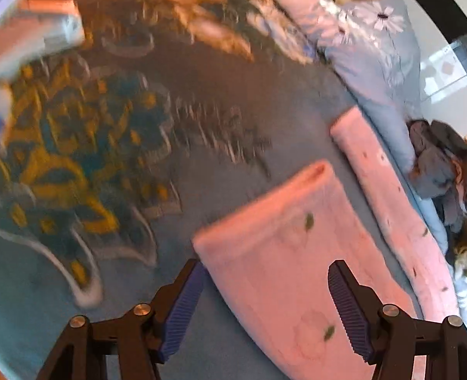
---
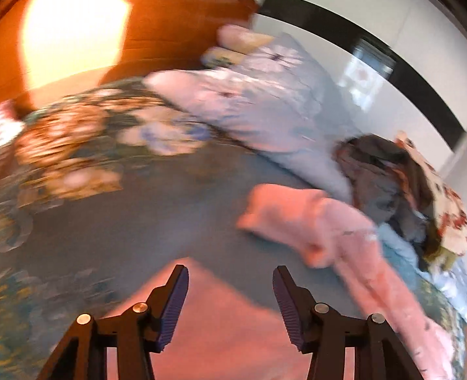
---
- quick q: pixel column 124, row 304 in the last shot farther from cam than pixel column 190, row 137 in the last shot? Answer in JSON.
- {"result": false}
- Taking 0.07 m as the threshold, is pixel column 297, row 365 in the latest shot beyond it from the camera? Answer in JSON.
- {"result": true}
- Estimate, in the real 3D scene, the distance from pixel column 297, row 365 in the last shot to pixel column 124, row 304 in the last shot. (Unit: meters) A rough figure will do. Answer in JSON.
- {"result_m": 0.20}
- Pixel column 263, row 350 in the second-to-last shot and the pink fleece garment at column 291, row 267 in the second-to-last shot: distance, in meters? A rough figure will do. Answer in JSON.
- {"result_m": 0.07}
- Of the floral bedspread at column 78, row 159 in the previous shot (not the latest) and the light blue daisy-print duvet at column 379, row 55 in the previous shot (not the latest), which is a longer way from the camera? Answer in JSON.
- {"result": "light blue daisy-print duvet"}
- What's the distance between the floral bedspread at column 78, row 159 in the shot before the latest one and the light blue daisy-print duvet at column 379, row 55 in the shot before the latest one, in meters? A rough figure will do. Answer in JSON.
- {"result_m": 0.86}
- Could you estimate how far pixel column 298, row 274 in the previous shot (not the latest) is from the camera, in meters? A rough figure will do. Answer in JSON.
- {"result_m": 0.18}
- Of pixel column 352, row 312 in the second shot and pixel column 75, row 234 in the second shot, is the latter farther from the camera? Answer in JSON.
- {"result": false}
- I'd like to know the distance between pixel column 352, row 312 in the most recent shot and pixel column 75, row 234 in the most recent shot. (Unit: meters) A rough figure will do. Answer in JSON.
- {"result_m": 0.40}
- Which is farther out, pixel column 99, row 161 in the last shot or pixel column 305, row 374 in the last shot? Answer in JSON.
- {"result": "pixel column 99, row 161 in the last shot"}
